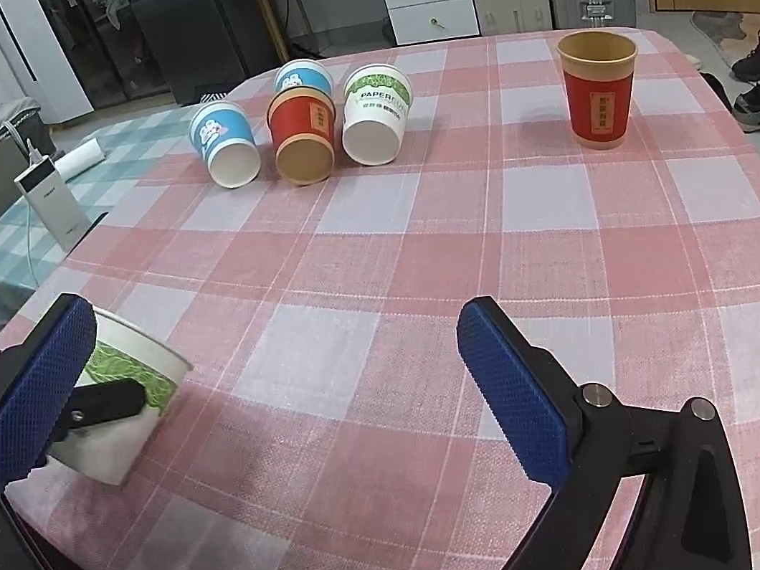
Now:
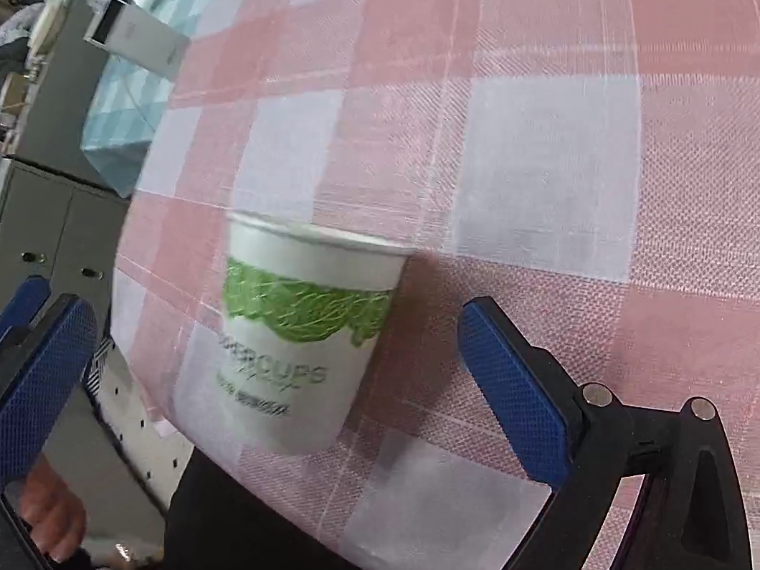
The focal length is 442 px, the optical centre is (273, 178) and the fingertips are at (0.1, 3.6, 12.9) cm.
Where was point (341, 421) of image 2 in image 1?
[124, 473]
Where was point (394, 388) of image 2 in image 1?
[163, 459]
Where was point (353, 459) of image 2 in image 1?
[127, 507]
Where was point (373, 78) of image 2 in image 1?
[217, 290]
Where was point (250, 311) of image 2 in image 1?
[96, 367]
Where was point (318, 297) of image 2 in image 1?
[136, 367]
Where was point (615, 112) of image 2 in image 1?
[359, 331]
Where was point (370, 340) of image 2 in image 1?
[155, 413]
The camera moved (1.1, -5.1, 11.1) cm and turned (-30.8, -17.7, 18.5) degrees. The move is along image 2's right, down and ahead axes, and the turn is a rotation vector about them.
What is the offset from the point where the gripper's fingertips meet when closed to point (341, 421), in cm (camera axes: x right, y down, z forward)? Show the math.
Same point in image 1: (124, 473)
Lens distortion: too large to triangulate
Depth by eye: about 15.3 cm
Right of the camera: about 2.7 cm
Down from the camera: about 9.5 cm
From the fingertips = (right, down, depth) - fingertips = (2.7, 9.5, 15.3) - (0.1, 3.6, 12.9) = (2.6, 5.9, 2.4) cm
Would the fingertips close on that exact spot? no
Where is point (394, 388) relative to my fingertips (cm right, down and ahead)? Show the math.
Same point in image 1: (163, 459)
Lens distortion: too large to triangulate
Depth by eye: about 16.4 cm
Right of the camera: about 5.0 cm
Down from the camera: about 8.8 cm
From the fingertips = (right, down, depth) - fingertips = (5.0, 8.8, 16.4) - (0.1, 3.6, 12.9) = (4.9, 5.2, 3.5) cm
Would the fingertips close on that exact spot? no
